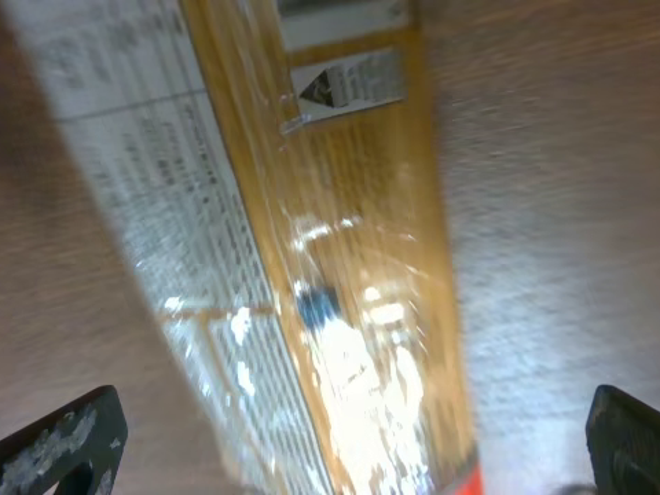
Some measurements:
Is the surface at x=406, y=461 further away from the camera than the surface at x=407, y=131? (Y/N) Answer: Y
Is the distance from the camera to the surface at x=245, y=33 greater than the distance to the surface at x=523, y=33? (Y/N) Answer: N
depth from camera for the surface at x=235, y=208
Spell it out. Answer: ten centimetres
